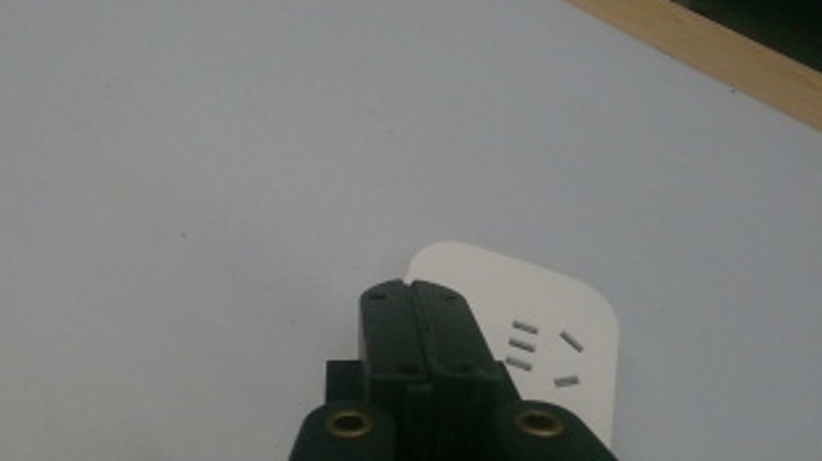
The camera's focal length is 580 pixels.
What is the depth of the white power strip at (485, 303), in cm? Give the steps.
Actual size ≈ 6.6 cm
Edges: (411, 263), (613, 374)
Size in pixels = √((613 − 411)² + (374 − 263)²) = 230 px
Distance from the camera = focal length × actual size ÷ size in pixels = 580 × 6.6 ÷ 230 = 16.6 cm
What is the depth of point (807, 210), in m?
0.254
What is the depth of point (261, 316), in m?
0.194
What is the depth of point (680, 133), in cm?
27.1
